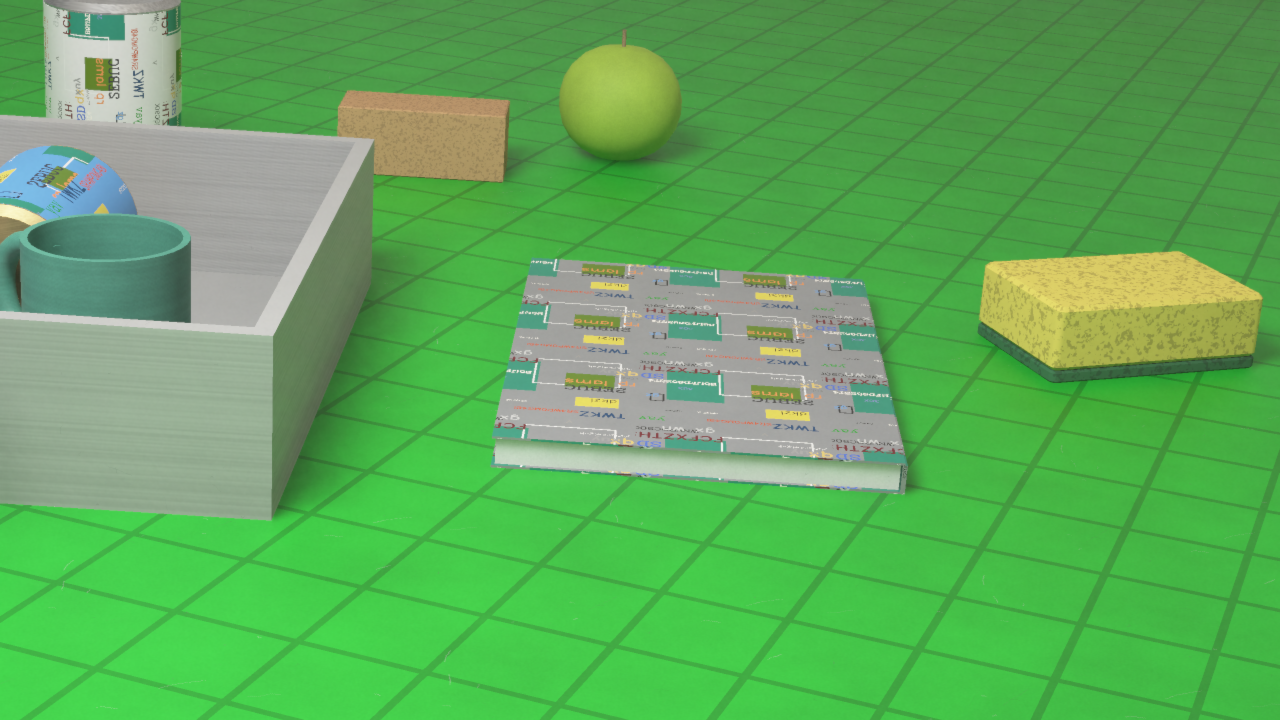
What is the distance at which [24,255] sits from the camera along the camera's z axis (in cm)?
91.6

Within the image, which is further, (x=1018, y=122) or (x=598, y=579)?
(x=1018, y=122)

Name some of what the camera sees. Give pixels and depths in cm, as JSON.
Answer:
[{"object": "sponge", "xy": [1118, 316], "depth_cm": 107.8}]

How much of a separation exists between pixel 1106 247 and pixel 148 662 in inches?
27.99

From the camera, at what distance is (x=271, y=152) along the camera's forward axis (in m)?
1.13

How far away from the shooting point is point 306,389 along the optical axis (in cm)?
94.8

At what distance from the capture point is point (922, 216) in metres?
1.34

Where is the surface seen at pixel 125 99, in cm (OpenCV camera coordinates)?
(-28.0, -14.2, 124.4)

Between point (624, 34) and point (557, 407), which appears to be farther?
point (624, 34)

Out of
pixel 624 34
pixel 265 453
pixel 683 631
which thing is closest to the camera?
pixel 683 631

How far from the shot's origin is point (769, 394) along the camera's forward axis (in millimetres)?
1000

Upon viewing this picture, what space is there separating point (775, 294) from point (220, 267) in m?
0.28

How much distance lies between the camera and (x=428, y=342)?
107.8cm

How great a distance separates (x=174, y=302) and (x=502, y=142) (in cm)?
44.1

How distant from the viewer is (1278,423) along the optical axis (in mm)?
1046

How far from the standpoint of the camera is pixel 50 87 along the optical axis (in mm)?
1254

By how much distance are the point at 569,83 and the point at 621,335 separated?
36.7 cm

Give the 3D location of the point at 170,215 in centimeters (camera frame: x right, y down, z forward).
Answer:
(-23.4, -7.2, 113.8)
